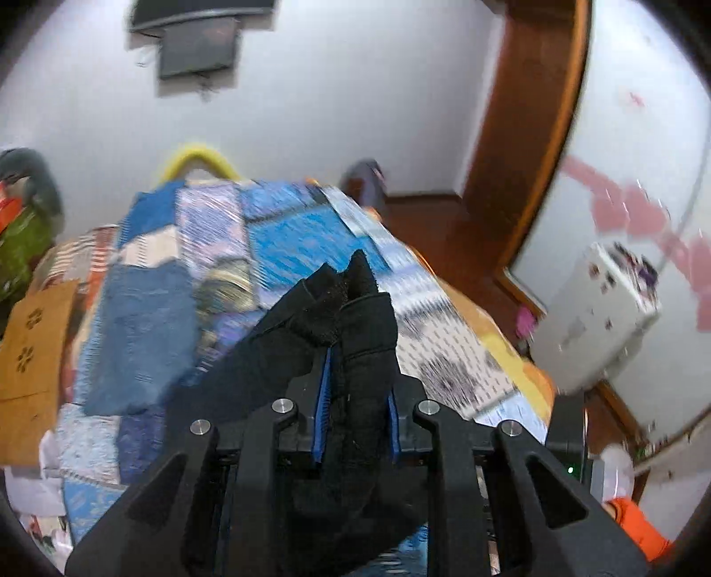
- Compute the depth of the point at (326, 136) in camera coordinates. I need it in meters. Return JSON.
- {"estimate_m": 1.44}
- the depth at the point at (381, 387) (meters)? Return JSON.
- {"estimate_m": 0.09}
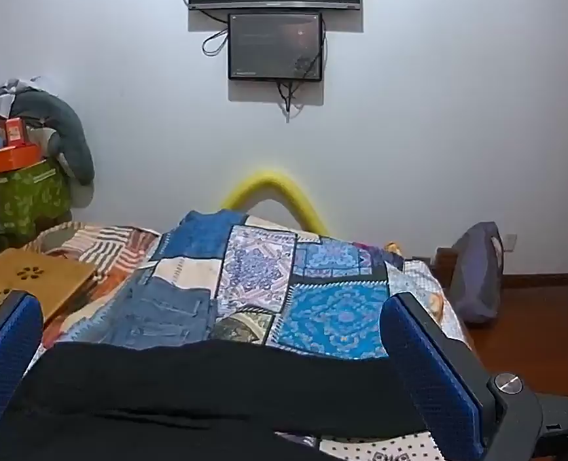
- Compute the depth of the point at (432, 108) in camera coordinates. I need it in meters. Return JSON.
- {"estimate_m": 1.62}
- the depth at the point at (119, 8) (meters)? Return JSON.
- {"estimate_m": 1.51}
